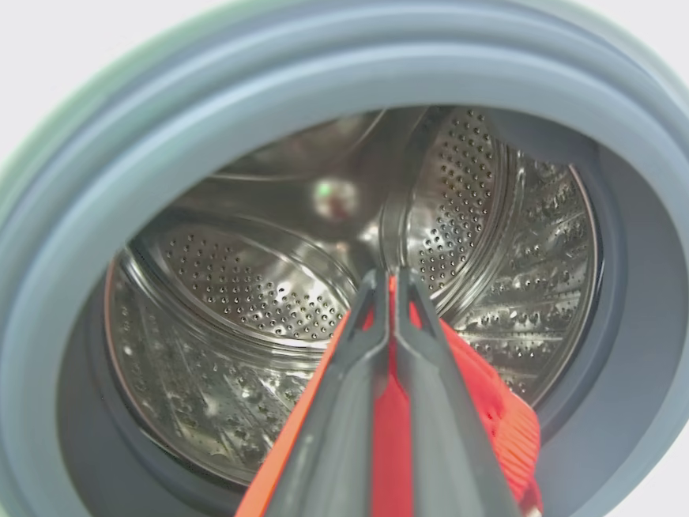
<question>Distance from the spot at pixel <350, 70> to the spot at pixel <10, 56>?
A. 15.4 cm B. 4.8 cm C. 2.7 cm D. 8.6 cm</question>
<answer>D</answer>
<question>distance from camera to the spot at pixel <350, 70>?
A. 10.8 cm B. 22.5 cm</question>
<answer>A</answer>
<question>The spot at pixel <546, 47> is how far from the camera?
A. 7.1 cm B. 10.8 cm</question>
<answer>B</answer>
<question>From where this photo was taken, how far away is the spot at pixel <10, 56>?
A. 19.6 cm B. 36.2 cm C. 10.6 cm</question>
<answer>C</answer>
<question>Could you estimate how far the spot at pixel <457, 42> is from the camera?
A. 43.8 cm B. 10.7 cm C. 5.3 cm D. 21.7 cm</question>
<answer>B</answer>
<question>The spot at pixel <62, 105>: more than 20 cm from the lens or not?
A. Yes B. No</question>
<answer>B</answer>
<question>how far away is the spot at pixel <546, 47> from the spot at pixel <331, 49>
A. 3.0 cm B. 6.4 cm</question>
<answer>B</answer>
<question>Now find how far the spot at pixel <4, 6> is from the spot at pixel <457, 42>.
A. 33.0 cm B. 19.5 cm C. 11.5 cm D. 6.8 cm</question>
<answer>C</answer>
